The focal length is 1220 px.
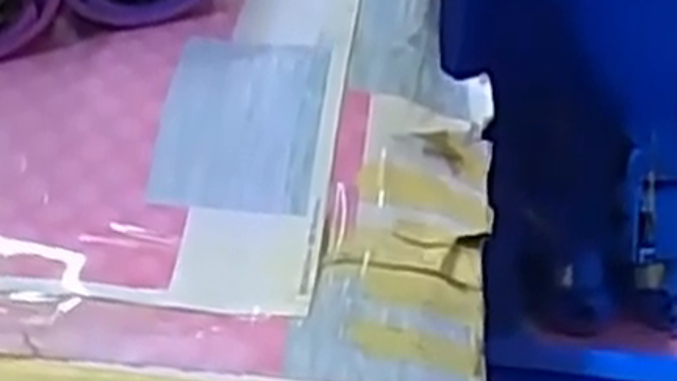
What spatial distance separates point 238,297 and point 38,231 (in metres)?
0.094

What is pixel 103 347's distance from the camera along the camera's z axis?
0.447 m

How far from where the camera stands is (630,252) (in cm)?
95.0

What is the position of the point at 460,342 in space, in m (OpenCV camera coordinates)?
(0.046, 0.058, 0.470)

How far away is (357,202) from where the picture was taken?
50.9 cm

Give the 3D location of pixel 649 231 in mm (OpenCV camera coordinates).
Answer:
(232, 32, 951)

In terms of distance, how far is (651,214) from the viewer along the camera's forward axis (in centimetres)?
96.2

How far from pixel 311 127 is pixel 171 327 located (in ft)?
0.382

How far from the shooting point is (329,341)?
454 millimetres

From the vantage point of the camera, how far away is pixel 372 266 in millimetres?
492

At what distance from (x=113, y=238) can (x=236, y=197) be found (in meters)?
0.054

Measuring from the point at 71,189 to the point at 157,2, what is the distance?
4.86 inches

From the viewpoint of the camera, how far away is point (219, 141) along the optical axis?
20.46 inches

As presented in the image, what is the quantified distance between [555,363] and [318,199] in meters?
0.166

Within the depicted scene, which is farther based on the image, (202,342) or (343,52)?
(343,52)

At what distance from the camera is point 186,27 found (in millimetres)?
584

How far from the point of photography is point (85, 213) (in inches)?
19.69

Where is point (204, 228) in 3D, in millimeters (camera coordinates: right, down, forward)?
(-55, 16, 496)

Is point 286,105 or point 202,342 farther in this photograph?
point 286,105

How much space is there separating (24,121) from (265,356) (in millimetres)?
162
